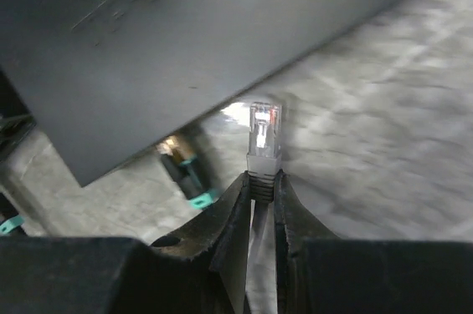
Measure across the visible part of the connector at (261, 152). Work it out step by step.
Physical size ≈ 1.3 cm
Edges: (249, 152), (280, 153)
Size in the image = √((280 − 249)² + (153 − 152)²) = 31 px
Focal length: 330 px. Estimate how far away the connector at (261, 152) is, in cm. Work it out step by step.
Depth = focal length × physical size ÷ size in the image = 330 × 1.3 ÷ 31 = 13.8 cm
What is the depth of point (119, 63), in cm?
12.6
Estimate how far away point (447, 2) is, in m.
0.121
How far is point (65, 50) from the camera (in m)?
0.130
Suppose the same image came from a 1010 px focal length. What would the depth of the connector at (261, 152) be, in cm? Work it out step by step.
Depth = focal length × physical size ÷ size in the image = 1010 × 1.3 ÷ 31 = 42.4 cm
